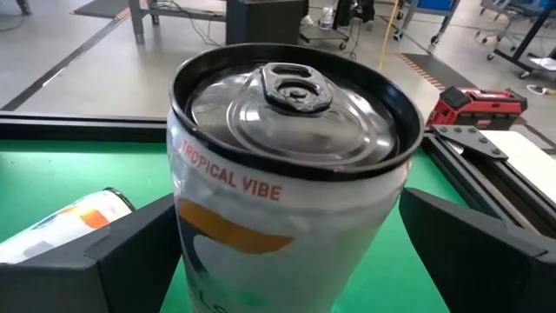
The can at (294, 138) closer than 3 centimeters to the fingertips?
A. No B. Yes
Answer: A
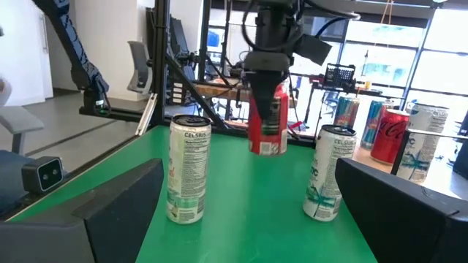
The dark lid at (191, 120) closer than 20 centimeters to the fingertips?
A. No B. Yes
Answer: A
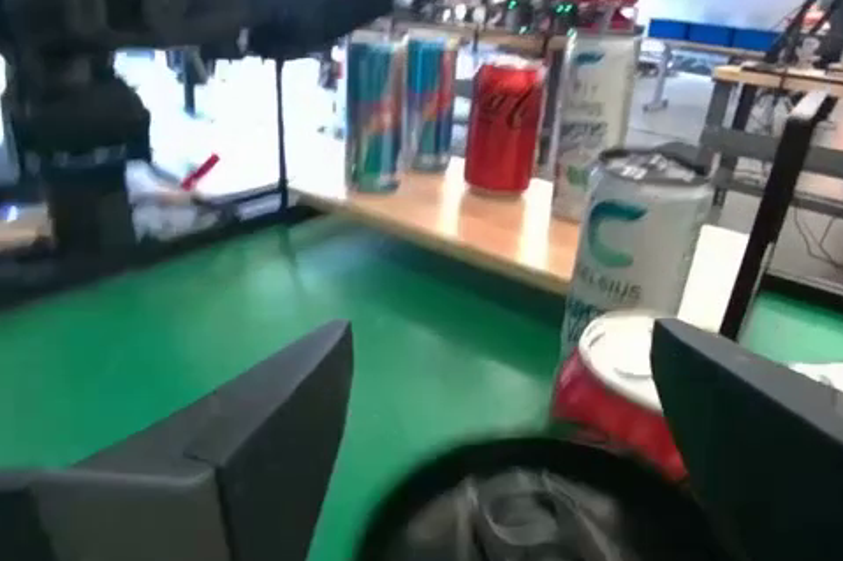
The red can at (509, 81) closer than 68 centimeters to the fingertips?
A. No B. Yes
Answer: B
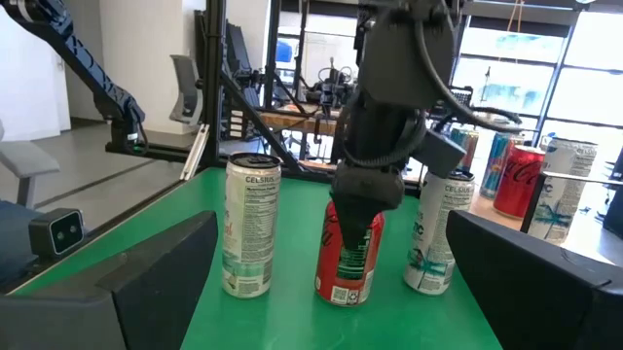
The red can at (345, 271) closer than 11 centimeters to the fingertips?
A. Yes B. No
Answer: B
